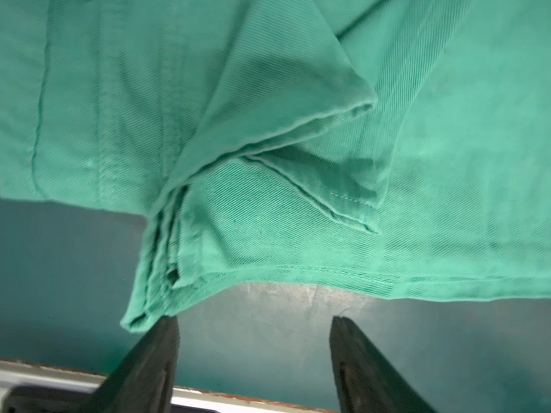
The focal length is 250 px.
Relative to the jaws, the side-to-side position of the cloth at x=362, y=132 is 7.2 centimetres to the right.
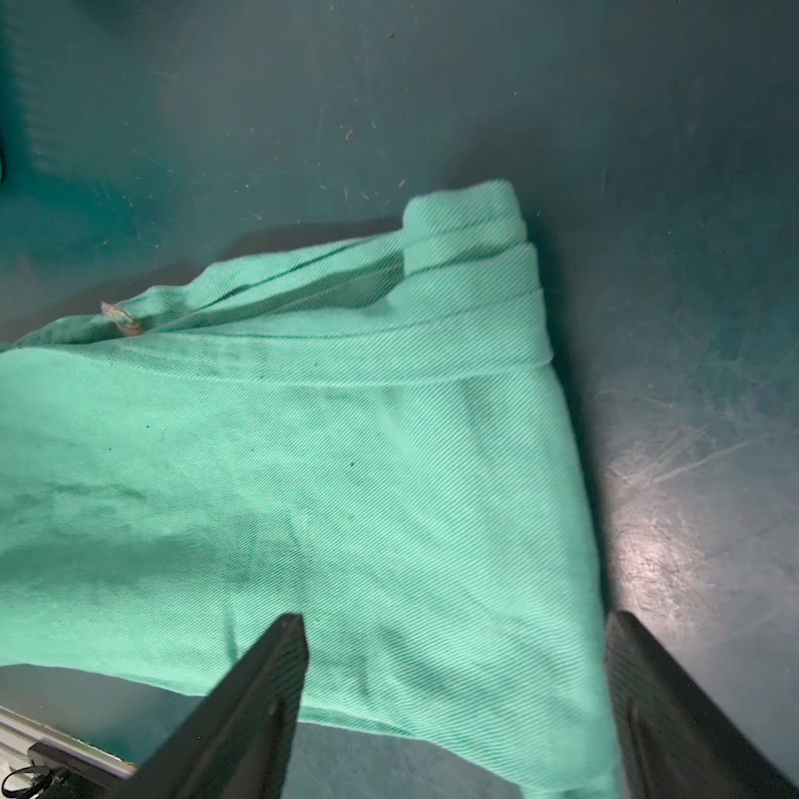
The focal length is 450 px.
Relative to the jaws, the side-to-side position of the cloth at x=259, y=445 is 9.4 centimetres to the left.
